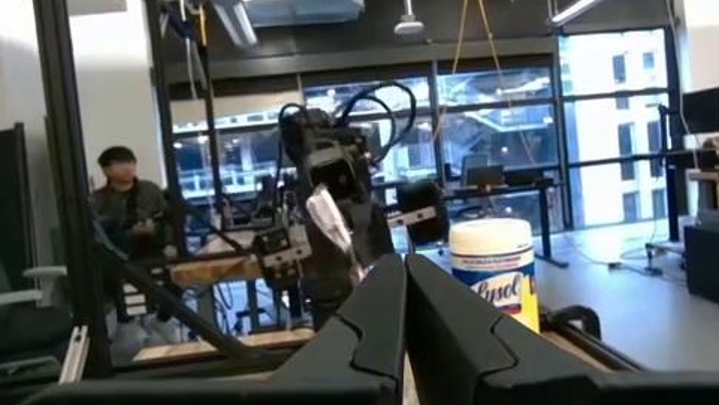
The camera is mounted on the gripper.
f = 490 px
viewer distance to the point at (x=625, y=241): 14.5 ft.
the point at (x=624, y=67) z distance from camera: 15.7 ft.
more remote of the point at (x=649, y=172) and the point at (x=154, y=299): The point at (x=649, y=172).
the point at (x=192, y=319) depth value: 2.4 ft.
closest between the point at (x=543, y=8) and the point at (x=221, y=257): The point at (x=221, y=257).
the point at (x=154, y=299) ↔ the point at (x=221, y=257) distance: 3.6 ft.
